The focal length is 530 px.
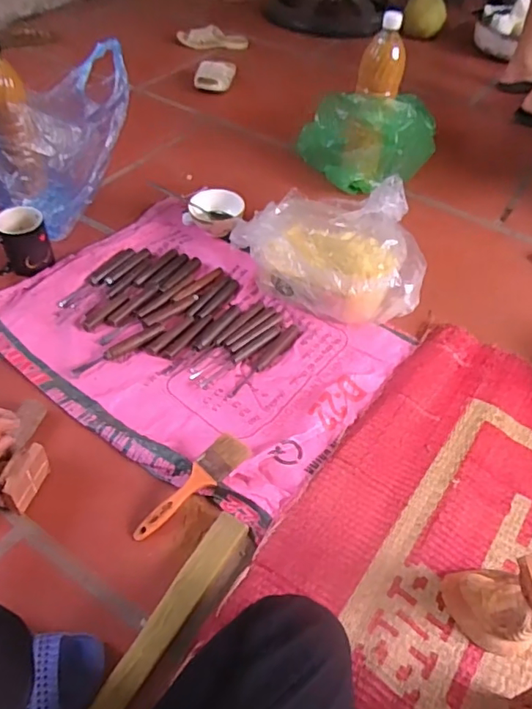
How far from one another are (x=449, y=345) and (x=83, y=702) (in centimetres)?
71.4

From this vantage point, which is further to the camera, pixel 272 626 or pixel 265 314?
pixel 265 314

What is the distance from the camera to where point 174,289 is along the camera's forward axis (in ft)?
3.087

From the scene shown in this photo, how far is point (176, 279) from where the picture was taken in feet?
3.142

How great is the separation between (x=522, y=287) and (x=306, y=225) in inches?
17.40

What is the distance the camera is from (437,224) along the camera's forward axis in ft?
3.590

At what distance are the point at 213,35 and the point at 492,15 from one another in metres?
0.816

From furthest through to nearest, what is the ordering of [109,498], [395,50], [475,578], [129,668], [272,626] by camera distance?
[395,50]
[109,498]
[475,578]
[129,668]
[272,626]

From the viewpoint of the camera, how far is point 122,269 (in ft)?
3.176

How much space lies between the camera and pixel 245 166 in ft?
3.980

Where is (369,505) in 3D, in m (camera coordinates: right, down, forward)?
(0.138, 0.201, 0.702)

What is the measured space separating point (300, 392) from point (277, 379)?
45mm

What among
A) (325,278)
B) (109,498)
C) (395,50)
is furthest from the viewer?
(395,50)

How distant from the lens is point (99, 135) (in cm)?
101.9

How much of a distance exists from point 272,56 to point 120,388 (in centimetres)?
128.0

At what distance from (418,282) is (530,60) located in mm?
958

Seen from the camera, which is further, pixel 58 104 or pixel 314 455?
pixel 58 104

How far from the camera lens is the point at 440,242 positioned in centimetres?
107.1

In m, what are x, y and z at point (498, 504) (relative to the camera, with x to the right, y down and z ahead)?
(0.313, 0.203, 0.715)

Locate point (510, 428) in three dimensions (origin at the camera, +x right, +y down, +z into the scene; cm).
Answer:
(36.3, 11.1, 79.6)

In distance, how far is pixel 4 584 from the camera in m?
0.587

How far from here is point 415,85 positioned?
152.6cm

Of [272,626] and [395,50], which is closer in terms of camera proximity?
[272,626]
